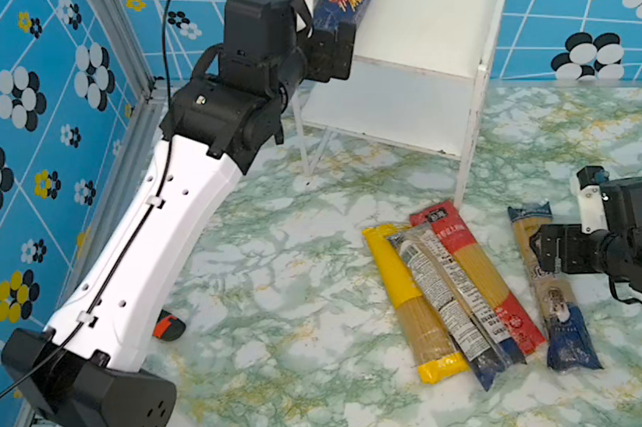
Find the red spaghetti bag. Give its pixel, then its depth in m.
(441, 219), 0.978 m
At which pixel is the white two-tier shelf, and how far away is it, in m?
(415, 75), 0.788 m
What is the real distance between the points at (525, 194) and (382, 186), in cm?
26.2
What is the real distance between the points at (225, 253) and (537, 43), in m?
0.739
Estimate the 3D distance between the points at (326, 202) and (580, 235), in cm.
45.4
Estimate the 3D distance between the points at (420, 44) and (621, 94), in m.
0.599
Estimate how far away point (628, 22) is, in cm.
112.7
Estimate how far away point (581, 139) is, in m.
1.131
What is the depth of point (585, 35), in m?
1.171
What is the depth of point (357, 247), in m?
0.986
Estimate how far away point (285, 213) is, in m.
1.031
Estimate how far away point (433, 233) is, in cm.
95.4
